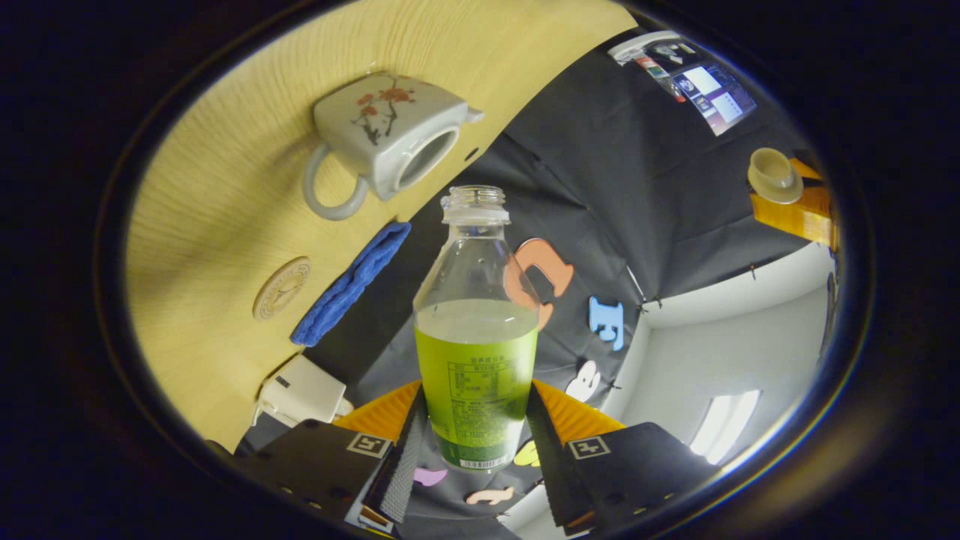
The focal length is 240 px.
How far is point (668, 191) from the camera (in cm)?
77.6
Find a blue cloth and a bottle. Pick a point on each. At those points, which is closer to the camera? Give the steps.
Blue cloth: at (345, 291), depth ≈ 40.5 cm
Bottle: at (475, 301), depth ≈ 10.0 cm
Compare the depths: 10.0 < 40.5
Answer: bottle
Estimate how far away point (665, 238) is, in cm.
100.1
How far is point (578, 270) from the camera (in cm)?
106.1
